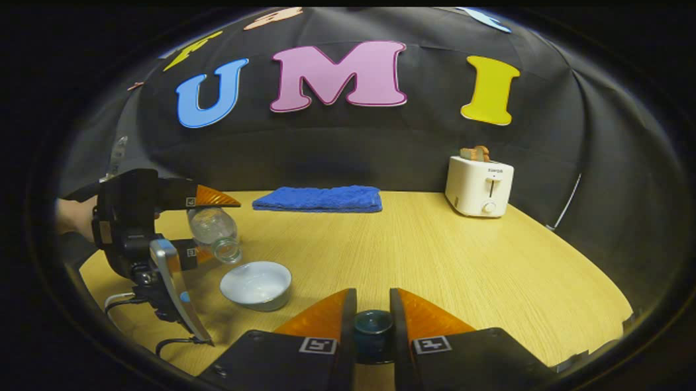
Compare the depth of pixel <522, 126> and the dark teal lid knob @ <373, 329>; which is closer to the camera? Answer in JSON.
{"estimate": "dark teal lid knob @ <373, 329>"}

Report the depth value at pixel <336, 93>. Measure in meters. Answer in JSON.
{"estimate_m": 0.554}

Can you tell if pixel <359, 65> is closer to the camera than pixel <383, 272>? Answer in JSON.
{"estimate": false}

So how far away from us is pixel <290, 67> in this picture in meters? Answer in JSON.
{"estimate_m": 0.527}

